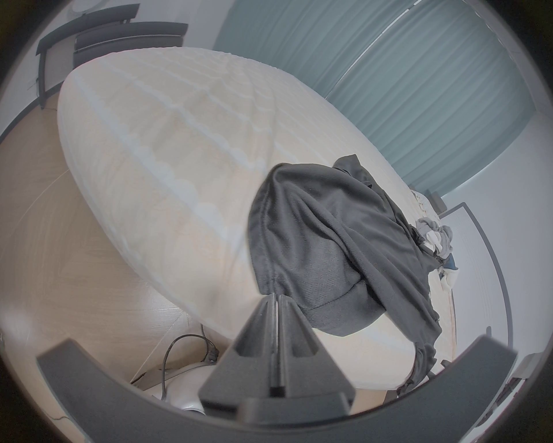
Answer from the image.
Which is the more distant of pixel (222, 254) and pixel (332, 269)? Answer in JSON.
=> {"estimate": "pixel (332, 269)"}
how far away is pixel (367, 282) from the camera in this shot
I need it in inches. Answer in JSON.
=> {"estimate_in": 5.7}
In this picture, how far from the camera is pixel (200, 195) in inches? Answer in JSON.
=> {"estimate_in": 4.5}
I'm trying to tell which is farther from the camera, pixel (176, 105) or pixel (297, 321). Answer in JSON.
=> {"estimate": "pixel (176, 105)"}
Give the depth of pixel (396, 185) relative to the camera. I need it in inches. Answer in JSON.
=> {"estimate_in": 25.8}
